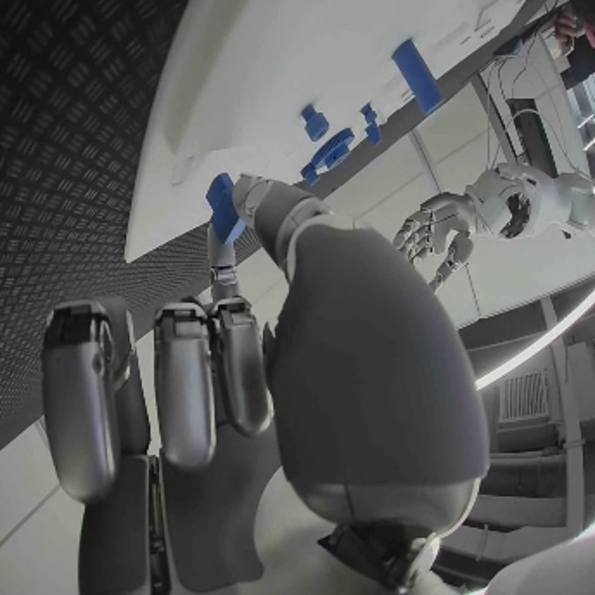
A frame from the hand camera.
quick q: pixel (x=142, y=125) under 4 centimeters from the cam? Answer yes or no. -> No
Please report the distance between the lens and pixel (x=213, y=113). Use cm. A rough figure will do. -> Roughly 7 centimeters from the viewpoint.
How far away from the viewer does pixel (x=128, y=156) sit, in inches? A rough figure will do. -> Roughly 3 inches from the viewpoint.
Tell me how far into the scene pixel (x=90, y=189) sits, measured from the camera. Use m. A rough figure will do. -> The camera is 0.07 meters from pixel (x=90, y=189).
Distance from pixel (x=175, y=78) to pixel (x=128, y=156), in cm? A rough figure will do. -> About 4 centimeters.
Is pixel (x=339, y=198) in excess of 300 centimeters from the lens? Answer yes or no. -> No
